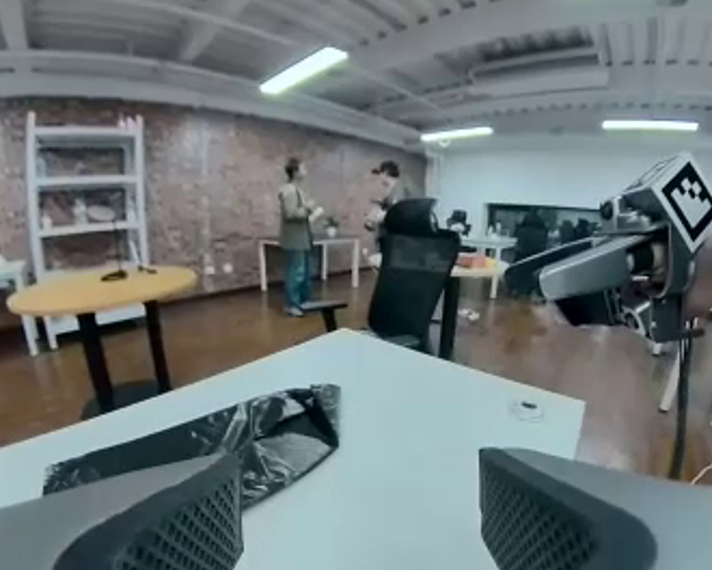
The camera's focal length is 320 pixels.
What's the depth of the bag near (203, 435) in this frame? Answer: Roughly 0.43 m.
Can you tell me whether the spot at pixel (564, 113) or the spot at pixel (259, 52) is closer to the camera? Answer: The spot at pixel (259, 52).
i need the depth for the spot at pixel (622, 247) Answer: Roughly 0.21 m.
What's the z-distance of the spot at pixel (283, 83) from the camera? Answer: Roughly 2.88 m.
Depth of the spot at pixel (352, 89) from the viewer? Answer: Roughly 4.53 m.
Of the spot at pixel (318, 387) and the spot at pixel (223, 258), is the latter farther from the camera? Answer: Yep.
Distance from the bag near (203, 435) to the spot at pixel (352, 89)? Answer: Roughly 5.19 m.
